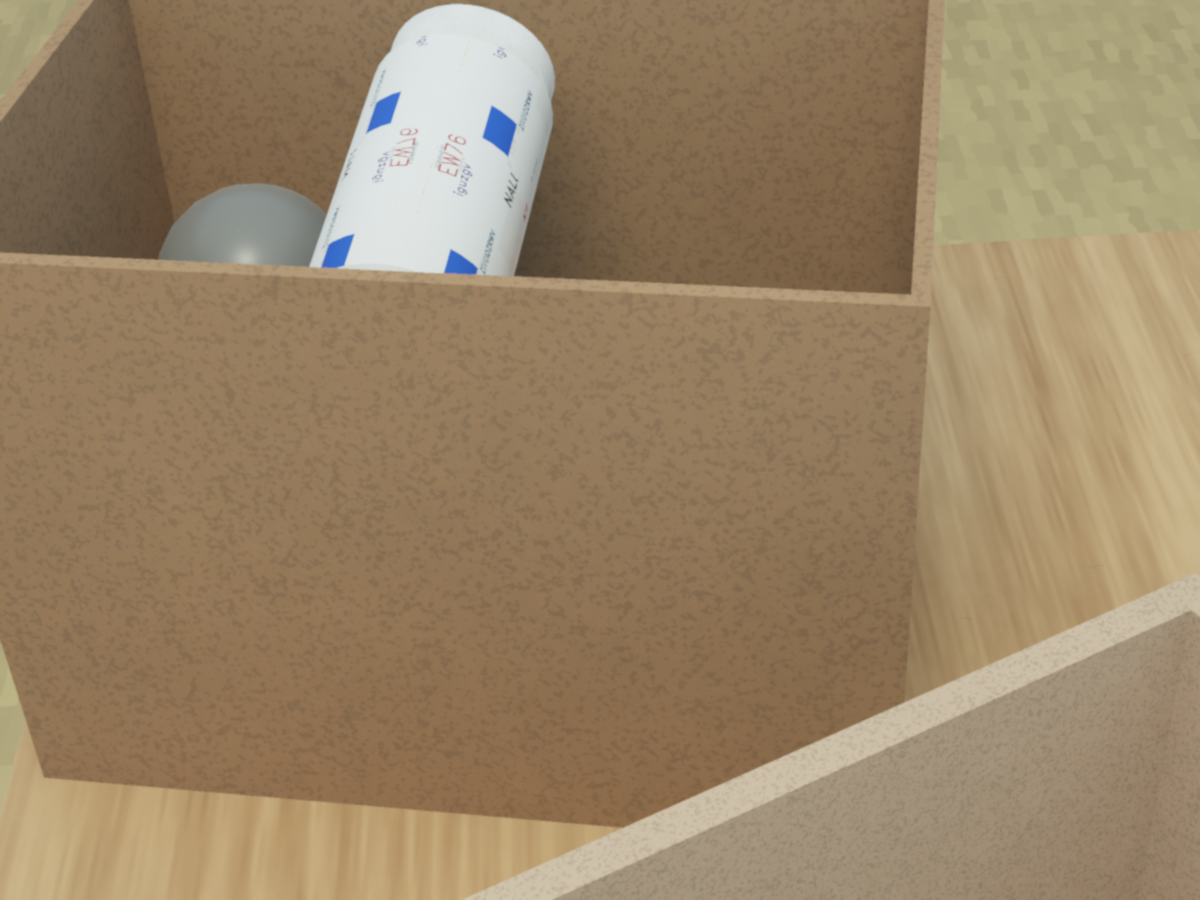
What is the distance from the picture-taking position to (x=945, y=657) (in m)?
0.748

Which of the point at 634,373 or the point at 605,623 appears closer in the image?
the point at 634,373

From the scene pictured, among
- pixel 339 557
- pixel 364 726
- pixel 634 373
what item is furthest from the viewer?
pixel 364 726

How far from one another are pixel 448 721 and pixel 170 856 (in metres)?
0.109

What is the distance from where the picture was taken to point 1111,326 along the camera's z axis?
907 millimetres

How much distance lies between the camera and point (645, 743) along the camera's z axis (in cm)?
66.4

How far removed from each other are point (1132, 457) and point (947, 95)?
203.6cm

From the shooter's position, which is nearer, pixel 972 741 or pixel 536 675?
pixel 972 741

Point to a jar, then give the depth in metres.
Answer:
(445, 150), 0.631 metres

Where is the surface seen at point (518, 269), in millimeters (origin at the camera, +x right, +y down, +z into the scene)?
(-32, -70, 792)

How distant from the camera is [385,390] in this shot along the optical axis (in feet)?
1.929

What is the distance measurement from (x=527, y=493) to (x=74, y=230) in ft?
0.695

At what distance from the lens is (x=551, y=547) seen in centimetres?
61.6

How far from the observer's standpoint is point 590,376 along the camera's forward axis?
0.573 m

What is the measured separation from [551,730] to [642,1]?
0.839 feet

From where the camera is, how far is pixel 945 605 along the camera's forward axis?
77.0 cm

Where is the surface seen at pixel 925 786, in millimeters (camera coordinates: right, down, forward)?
(81, 83, 503)

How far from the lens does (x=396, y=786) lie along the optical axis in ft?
2.284
